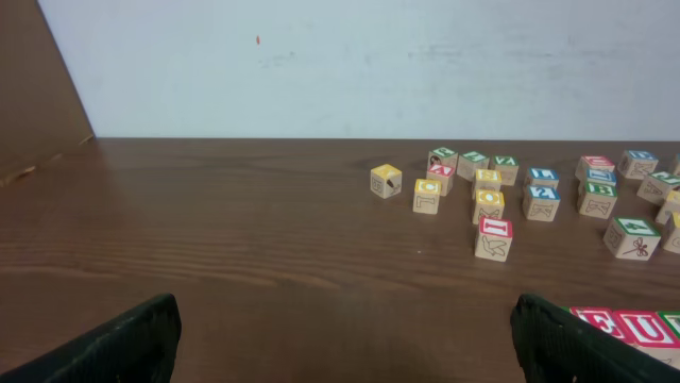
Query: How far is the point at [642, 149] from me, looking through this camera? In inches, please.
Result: Approx. 21.9 in
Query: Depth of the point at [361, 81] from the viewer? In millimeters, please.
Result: Approx. 571 mm
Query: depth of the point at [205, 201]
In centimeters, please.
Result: Approx. 45.4 cm
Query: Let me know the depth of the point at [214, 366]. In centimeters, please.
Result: Approx. 25.8 cm
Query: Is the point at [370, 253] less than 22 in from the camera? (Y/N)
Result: Y
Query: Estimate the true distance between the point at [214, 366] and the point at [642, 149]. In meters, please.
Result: Approx. 0.688 m
